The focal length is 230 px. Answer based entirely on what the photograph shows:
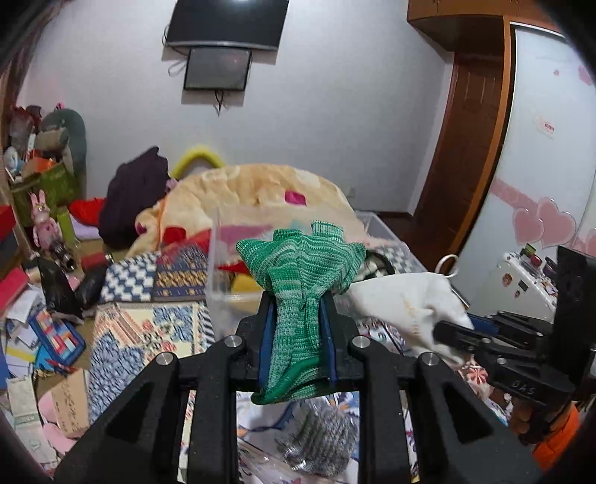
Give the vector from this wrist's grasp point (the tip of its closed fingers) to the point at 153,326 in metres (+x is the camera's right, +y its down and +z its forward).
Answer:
(-0.169, 0.065, 0.083)

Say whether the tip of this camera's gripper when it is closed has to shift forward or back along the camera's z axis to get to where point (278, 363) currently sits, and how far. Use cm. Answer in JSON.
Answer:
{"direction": "back", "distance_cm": 4.2}

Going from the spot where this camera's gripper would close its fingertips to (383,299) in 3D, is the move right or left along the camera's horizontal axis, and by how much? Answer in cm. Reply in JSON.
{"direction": "right", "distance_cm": 6.8}

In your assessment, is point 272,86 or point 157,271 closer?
point 157,271

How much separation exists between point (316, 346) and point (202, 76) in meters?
1.532

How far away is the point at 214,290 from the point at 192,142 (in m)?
1.485

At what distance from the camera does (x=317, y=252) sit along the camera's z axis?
0.406 feet

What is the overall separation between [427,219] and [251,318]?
2514 mm

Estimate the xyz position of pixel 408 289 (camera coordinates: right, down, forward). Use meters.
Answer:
(0.092, 0.042, 0.173)

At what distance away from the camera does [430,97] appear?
1678 millimetres

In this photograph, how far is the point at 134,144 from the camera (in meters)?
1.158

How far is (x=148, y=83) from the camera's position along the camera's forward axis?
96.9 cm

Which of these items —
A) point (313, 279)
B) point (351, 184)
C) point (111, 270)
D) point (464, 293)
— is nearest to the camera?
point (313, 279)

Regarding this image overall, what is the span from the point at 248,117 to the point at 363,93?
93.5cm

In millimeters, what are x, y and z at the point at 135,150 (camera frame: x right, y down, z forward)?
(-1118, -615, 1180)

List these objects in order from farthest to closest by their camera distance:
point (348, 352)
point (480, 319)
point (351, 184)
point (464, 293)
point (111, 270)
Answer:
point (351, 184)
point (464, 293)
point (111, 270)
point (480, 319)
point (348, 352)

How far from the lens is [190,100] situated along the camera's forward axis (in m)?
1.163

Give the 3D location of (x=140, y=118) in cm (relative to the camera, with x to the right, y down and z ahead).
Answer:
(-104.2, -80.3, 108.2)

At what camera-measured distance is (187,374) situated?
0.211ft

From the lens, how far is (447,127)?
1743 millimetres

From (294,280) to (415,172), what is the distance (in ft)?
8.253

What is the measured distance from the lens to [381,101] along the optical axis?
1585 millimetres

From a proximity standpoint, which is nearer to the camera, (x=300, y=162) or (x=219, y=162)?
(x=219, y=162)

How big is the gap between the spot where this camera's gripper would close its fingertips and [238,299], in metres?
0.078

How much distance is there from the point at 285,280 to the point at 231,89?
4.921 ft

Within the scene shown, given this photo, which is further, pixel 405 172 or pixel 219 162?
pixel 405 172

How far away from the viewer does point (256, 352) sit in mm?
77
